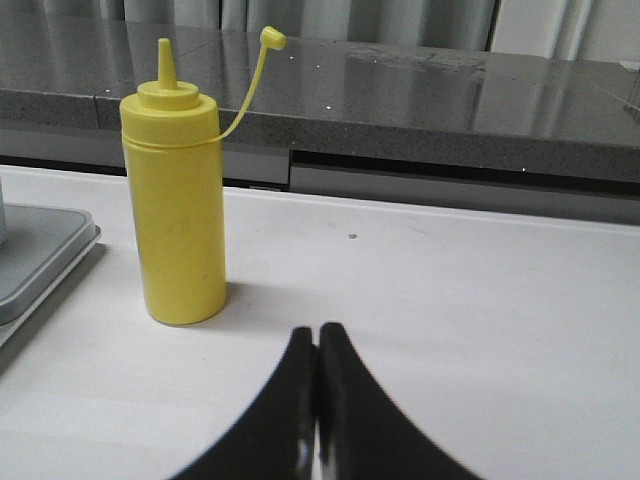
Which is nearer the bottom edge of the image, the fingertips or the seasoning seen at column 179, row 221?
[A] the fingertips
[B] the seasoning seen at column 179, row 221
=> A
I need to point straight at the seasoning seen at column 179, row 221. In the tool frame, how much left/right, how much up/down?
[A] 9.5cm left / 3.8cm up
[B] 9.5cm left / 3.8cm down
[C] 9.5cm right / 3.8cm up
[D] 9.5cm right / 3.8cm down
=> B
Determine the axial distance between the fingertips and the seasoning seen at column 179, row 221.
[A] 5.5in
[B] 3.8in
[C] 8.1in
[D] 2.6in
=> C
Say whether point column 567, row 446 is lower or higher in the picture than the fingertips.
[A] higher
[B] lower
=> B
